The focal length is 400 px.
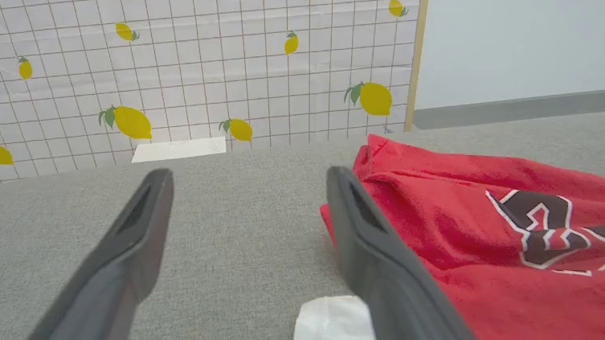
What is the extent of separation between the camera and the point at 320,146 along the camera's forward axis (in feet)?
1.48

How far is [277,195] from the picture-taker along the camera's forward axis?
350 millimetres

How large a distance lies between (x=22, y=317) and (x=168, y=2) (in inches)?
27.42

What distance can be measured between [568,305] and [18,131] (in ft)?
3.31

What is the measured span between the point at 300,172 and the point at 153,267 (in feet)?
1.01

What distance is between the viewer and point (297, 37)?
2.839 ft

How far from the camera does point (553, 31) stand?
4.002 ft

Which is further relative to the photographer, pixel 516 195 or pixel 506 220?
pixel 516 195

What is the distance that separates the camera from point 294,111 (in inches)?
37.65

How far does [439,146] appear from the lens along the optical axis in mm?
444

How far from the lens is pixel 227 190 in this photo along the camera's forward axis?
1.187 feet

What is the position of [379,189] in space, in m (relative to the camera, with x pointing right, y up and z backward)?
(0.053, -0.013, -0.289)

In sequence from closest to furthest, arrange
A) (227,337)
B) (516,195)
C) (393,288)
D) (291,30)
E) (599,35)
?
(393,288) → (227,337) → (516,195) → (291,30) → (599,35)

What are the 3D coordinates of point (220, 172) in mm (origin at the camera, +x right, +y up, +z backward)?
(-83, -2, -394)

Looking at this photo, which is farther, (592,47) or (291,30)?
(592,47)

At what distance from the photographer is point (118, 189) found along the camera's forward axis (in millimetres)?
369

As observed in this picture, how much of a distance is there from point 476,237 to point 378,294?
0.20 meters

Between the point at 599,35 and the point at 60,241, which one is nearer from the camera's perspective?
the point at 60,241

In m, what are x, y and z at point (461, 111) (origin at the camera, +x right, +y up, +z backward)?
(0.481, 0.184, -1.290)

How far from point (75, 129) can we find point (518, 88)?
1.27 m

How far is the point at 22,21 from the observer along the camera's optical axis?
2.312 feet

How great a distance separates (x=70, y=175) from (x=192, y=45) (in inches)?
19.70

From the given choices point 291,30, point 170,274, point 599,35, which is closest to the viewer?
point 170,274
